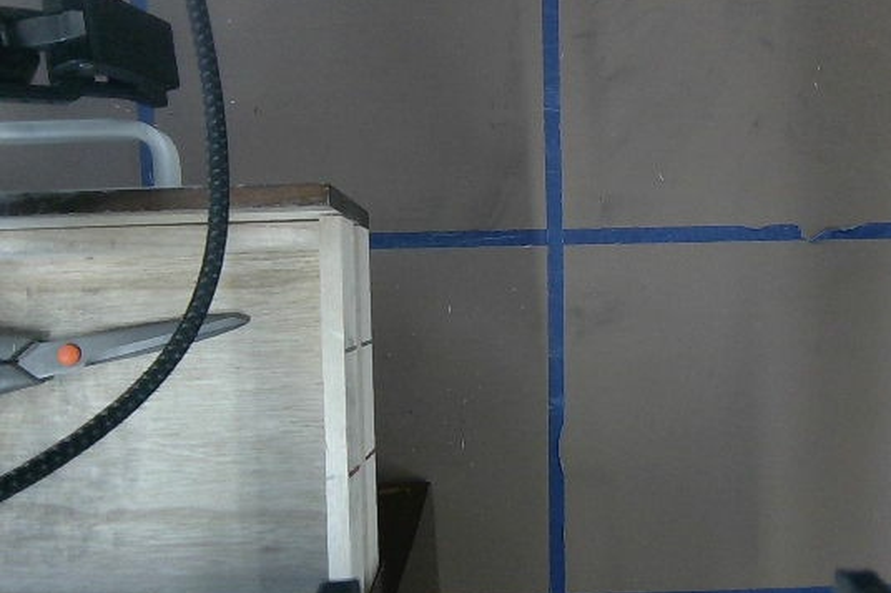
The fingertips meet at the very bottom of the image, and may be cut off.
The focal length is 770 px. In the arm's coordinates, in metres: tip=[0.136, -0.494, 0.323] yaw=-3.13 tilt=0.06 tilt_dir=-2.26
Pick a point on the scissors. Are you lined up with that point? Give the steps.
Scissors: at (30, 362)
Going straight down, the gripper lands at: (541, 372)
Gap right in the picture: about -0.240 m
Gap up in the picture: about 0.029 m
Picture right, in the arm's axes = (cos(yaw), sin(yaw)) = (cos(-3.13), sin(-3.13)) = (-1.000, -0.012)
Picture up, in the arm's axes = (-sin(yaw), cos(yaw)) = (0.012, -1.000)
Move = gap right * picture right + gap up * picture up = -0.240 * (-1.000, -0.012) + 0.029 * (0.012, -1.000) = (0.240, -0.026) m
Target = tip + move = (0.136, -0.494) + (0.240, -0.026) = (0.376, -0.520) m
Distance to move = sqrt(0.240^2 + (-0.026)^2) = 0.241 m
Lined up (within 0.02 m)? 0.241 >= 0.02, so no
